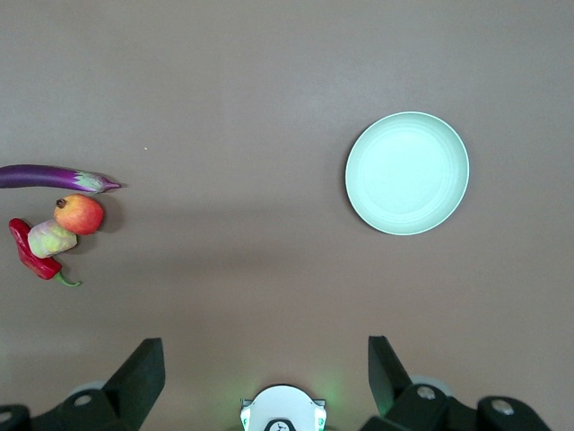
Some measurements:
1. Suppose the length of the red fruit at pixel (78, 213) minus the length of the green plate at pixel (407, 163) came out below zero. Must something have gone wrong?
no
2. The left gripper takes the green plate at pixel (407, 163) and the right gripper takes the red fruit at pixel (78, 213), both held across their width. Which gripper is closed further, right arm or left arm?
right arm
